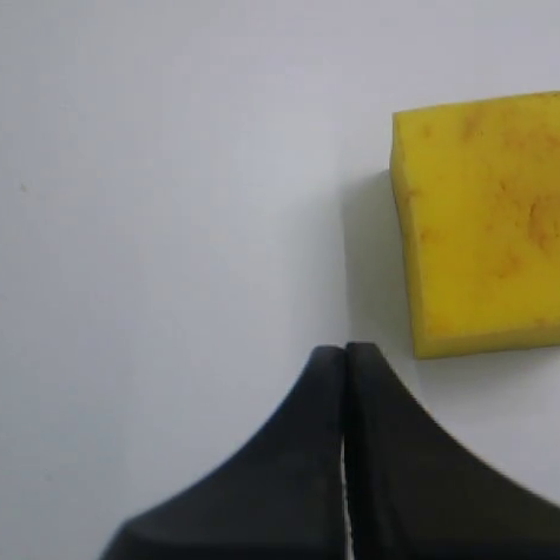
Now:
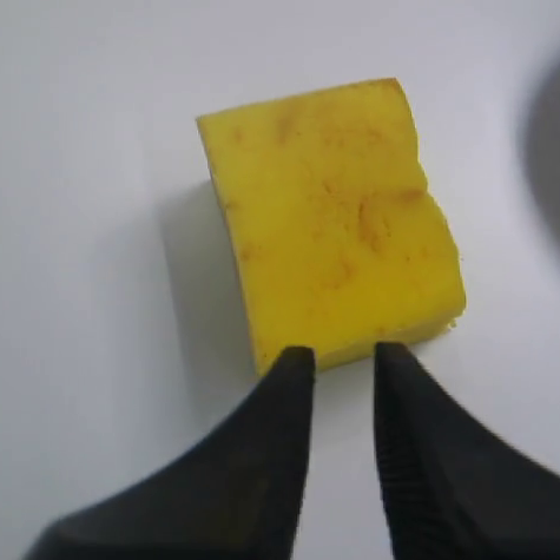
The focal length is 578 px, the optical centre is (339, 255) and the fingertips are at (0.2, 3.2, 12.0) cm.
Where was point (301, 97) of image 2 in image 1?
[488, 102]
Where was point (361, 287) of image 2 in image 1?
[525, 279]
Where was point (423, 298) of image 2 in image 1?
out of view
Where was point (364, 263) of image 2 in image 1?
[531, 259]
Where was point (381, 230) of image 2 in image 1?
[550, 230]
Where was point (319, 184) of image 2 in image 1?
[496, 182]
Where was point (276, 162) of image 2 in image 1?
[459, 158]
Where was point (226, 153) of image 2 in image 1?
[415, 146]
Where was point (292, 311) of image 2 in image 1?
[460, 293]
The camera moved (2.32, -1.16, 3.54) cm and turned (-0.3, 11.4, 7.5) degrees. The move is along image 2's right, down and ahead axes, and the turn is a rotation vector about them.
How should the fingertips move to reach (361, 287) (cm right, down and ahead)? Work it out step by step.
Same point in image 1: (525, 279)
Lens distortion: small
Corrected for the turn = (525, 279) rotated by (0.3, -11.4, -7.5) degrees = (406, 259)
Shift in x = 406 - 361 = 45 px
Pixels from centre = 406 - 339 = 67 px
Depth = (focal length × move right - pixels from centre × move ahead) / shift = (578 × 2.32 - 67 × 3.54) / 45 = (1340.96 - 237.18) / 45 = 1103.78 / 45 = 24.5 cm
Right of the camera = (x - centre x) × depth / focal length = (361 - 339) × 24.5 / 578 = 0.9 cm
Down from the camera = (y - centre y) × depth / focal length = (287 - 255) × 24.5 / 578 = 1.4 cm
From the fingertips = (right, down, depth) - fingertips = (0.9, 1.4, 24.5) - (0.2, 3.2, 12.0) = (0.7, -1.8, 12.5) cm
Is that point where the fingertips would close? no
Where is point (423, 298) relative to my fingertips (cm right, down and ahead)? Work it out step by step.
Same point in image 1: out of view, so can't triangulate
Estimated depth ≈ 25.2 cm
Right of the camera = (x - centre x) × depth / focal length = (423 - 339) × 25.2 / 578 = 3.7 cm
Down from the camera = (y - centre y) × depth / focal length = (298 - 255) × 25.2 / 578 = 1.9 cm
From the fingertips = (right, down, depth) - fingertips = (3.7, 1.9, 25.2) - (0.2, 3.2, 12.0) = (3.5, -1.3, 13.2) cm
Is that point where the fingertips would close? no
